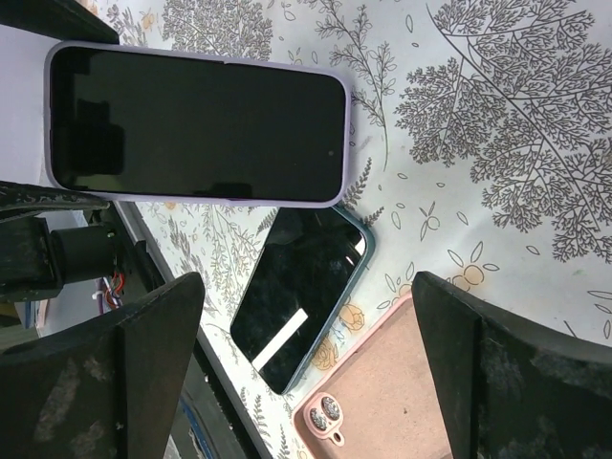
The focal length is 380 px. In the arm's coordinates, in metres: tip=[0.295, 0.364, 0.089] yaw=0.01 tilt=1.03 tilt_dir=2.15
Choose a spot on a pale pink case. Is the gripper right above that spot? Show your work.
Pale pink case: pixel (387, 416)
Spot straight below the gripper: (398, 261)
Gap right in the picture ~ -0.006 m
Gap up in the picture ~ -0.091 m
Picture right, in the arm's axes = (cos(yaw), sin(yaw)) = (cos(0.01), sin(0.01)) = (1.000, 0.010)
Picture up, in the arm's axes = (-sin(yaw), cos(yaw)) = (-0.010, 1.000)
Move = gap right * picture right + gap up * picture up = -0.006 * (1.000, 0.010) + (-0.091) * (-0.010, 1.000) = (-0.005, -0.091) m
Goal = tip + move = (0.295, 0.364) + (-0.005, -0.091) = (0.290, 0.273) m
Length of the move = sqrt((-0.005)**2 + (-0.091)**2) = 0.091 m
Lined up (within 0.02 m)? 0.091 >= 0.02, so no
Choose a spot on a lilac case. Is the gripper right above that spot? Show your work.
Lilac case: pixel (113, 196)
Spot straight below the gripper: (398, 261)
Gap right in the picture ~ -0.096 m
Gap up in the picture ~ 0.036 m
Picture right, in the arm's axes = (cos(yaw), sin(yaw)) = (cos(0.01), sin(0.01)) = (1.000, 0.010)
Picture up, in the arm's axes = (-sin(yaw), cos(yaw)) = (-0.010, 1.000)
Move = gap right * picture right + gap up * picture up = -0.096 * (1.000, 0.010) + 0.036 * (-0.010, 1.000) = (-0.096, 0.035) m
Goal = tip + move = (0.295, 0.364) + (-0.096, 0.035) = (0.199, 0.399) m
Length of the move = sqrt((-0.096)**2 + 0.035**2) = 0.102 m
Lined up (within 0.02 m)? 0.102 >= 0.02, so no
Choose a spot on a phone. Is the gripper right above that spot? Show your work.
Phone: pixel (145, 123)
Spot straight below the gripper: (398, 261)
Gap right in the picture ~ -0.083 m
Gap up in the picture ~ 0.072 m
Picture right, in the arm's axes = (cos(yaw), sin(yaw)) = (cos(0.01), sin(0.01)) = (1.000, 0.010)
Picture up, in the arm's axes = (-sin(yaw), cos(yaw)) = (-0.010, 1.000)
Move = gap right * picture right + gap up * picture up = -0.083 * (1.000, 0.010) + 0.072 * (-0.010, 1.000) = (-0.084, 0.071) m
Goal = tip + move = (0.295, 0.364) + (-0.084, 0.071) = (0.211, 0.435) m
Length of the move = sqrt((-0.084)**2 + 0.071**2) = 0.110 m
Lined up (within 0.02 m)? 0.110 >= 0.02, so no
